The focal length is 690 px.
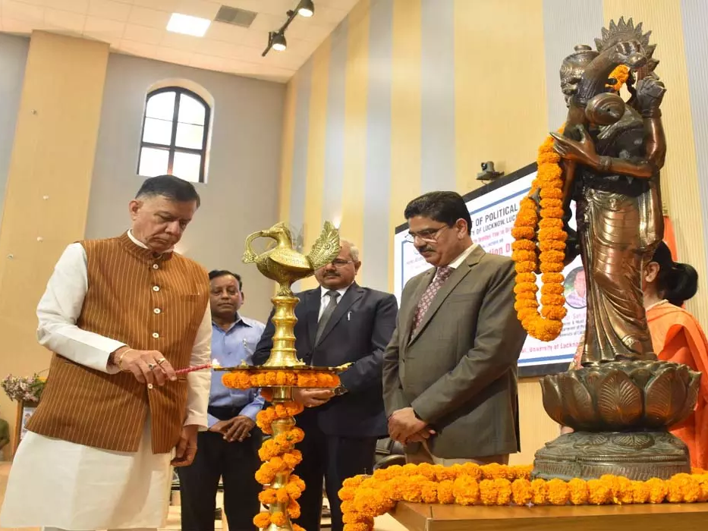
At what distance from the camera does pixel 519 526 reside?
973 millimetres

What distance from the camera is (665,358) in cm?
204

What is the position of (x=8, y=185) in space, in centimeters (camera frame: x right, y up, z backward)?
(-427, 99, -869)

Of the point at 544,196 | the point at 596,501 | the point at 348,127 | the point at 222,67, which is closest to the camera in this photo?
the point at 596,501

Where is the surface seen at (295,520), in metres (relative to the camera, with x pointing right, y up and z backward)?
(-0.25, -1.07, -2.91)

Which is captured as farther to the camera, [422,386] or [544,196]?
[422,386]

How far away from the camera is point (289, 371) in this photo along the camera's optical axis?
1662 mm

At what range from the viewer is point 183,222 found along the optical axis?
7.27ft

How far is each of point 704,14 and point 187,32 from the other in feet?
23.4

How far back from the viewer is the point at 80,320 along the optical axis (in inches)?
82.0

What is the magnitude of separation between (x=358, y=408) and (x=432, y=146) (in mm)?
3323

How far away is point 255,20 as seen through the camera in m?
8.51

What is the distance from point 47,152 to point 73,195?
65 centimetres

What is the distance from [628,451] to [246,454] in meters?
2.08

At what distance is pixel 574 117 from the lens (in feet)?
4.90

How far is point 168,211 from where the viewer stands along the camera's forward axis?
7.07ft

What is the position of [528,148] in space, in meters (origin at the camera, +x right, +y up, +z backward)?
(1.12, 0.76, -4.38)

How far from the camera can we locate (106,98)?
9.44 metres

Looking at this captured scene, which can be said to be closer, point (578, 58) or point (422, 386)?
point (578, 58)

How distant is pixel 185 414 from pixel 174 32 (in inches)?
307

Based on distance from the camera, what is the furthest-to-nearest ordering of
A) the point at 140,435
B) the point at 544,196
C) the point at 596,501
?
the point at 140,435
the point at 544,196
the point at 596,501

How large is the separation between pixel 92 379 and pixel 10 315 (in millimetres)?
7329

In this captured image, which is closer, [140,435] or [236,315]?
[140,435]
